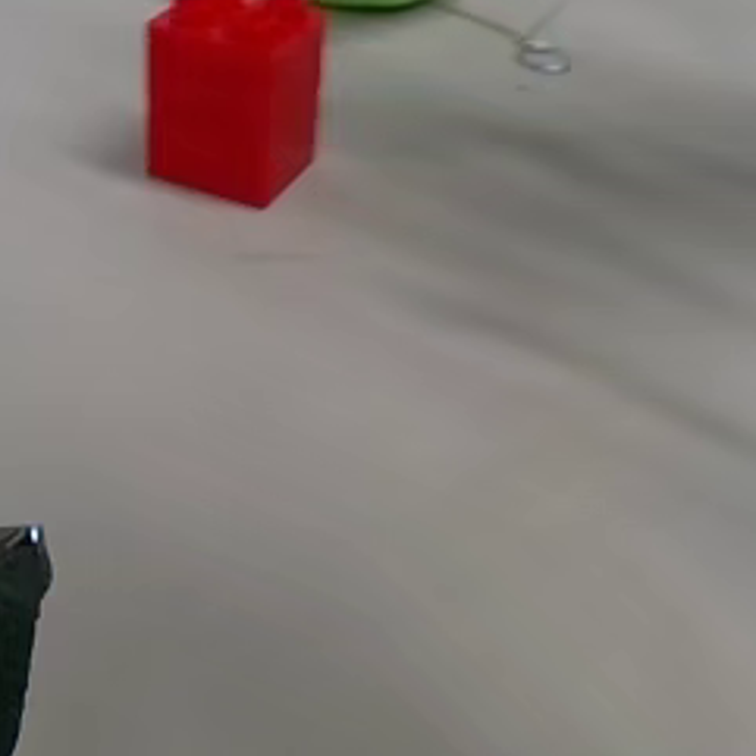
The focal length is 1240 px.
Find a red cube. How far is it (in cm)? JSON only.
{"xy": [233, 54], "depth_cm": 26.2}
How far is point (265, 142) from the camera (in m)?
0.273
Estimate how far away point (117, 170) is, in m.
0.289
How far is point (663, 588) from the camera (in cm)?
20.6
